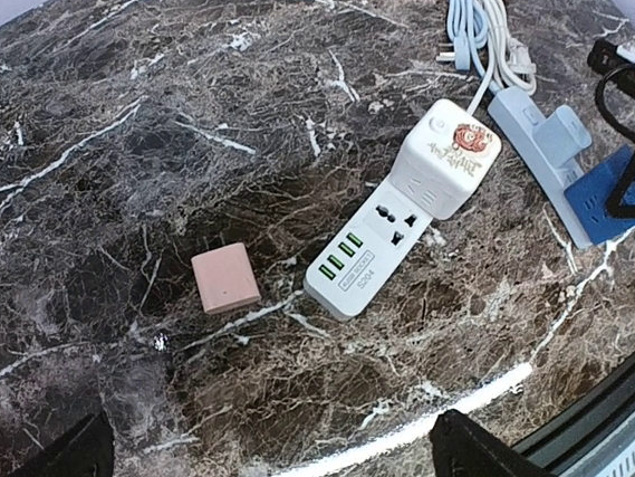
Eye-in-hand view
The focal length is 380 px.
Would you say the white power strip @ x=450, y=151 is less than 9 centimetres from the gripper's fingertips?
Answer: No
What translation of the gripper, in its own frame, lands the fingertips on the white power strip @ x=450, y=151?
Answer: Right: 11.3 centimetres, up: 4.6 centimetres and forward: 16.5 centimetres
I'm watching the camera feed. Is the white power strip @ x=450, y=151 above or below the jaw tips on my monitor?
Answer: Above
